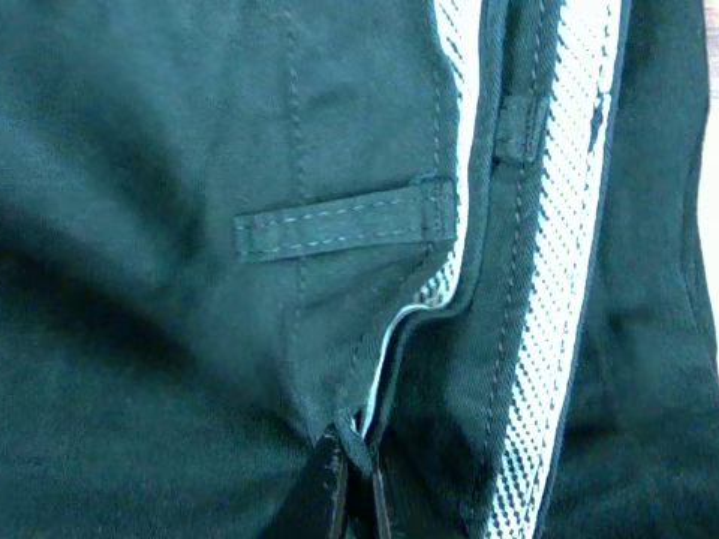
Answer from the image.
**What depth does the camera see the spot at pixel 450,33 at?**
0.094 metres

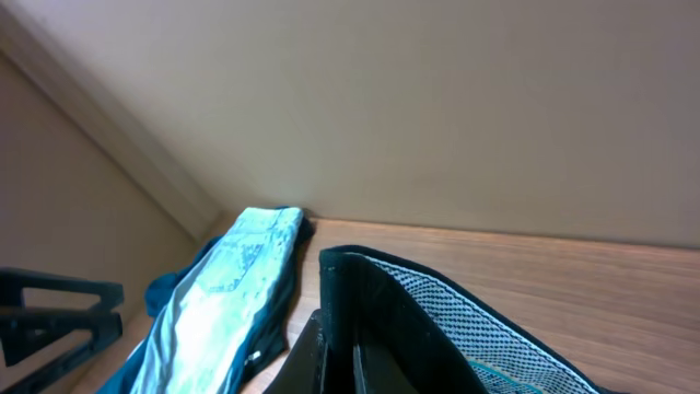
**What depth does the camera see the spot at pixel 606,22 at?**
0.275 metres

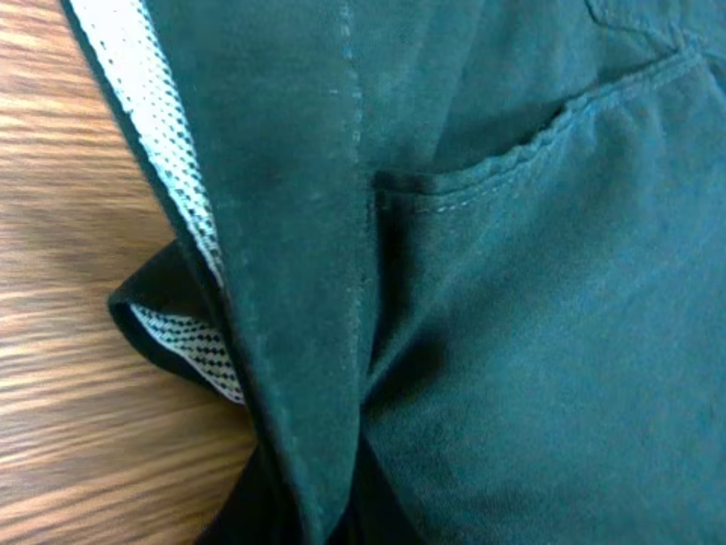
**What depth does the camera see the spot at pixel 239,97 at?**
0.097 metres

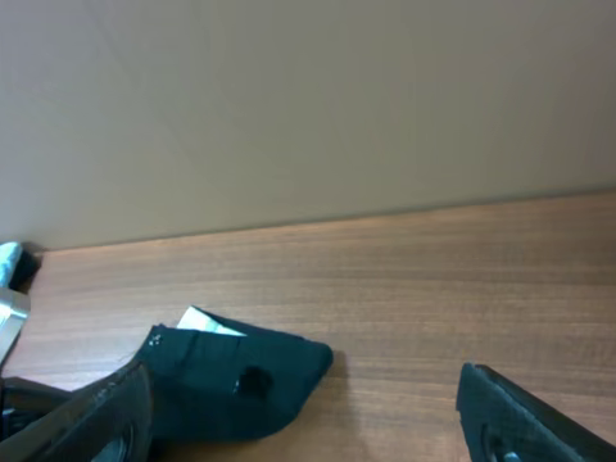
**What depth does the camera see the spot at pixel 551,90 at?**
0.408 metres

